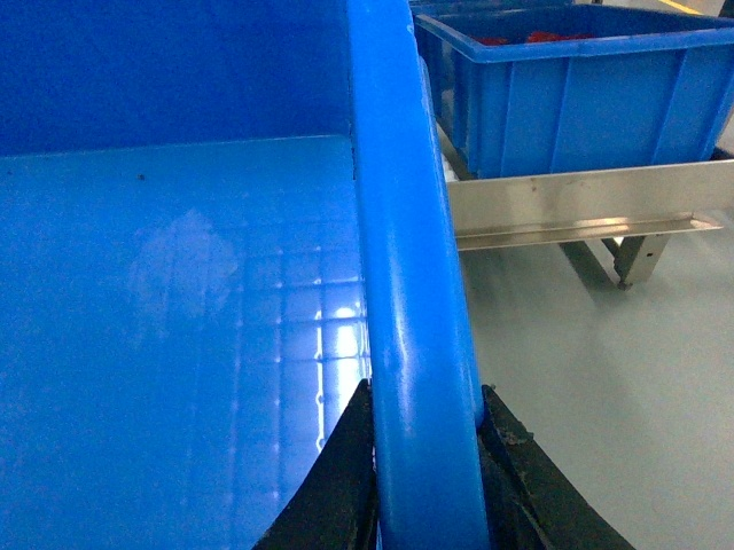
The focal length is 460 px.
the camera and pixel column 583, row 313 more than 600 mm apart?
yes
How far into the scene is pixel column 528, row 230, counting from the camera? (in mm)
650 mm
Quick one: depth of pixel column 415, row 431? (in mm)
73 mm
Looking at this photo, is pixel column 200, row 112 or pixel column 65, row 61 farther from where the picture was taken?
pixel column 200, row 112
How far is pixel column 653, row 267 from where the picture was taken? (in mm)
955 mm
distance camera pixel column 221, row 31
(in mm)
220 mm
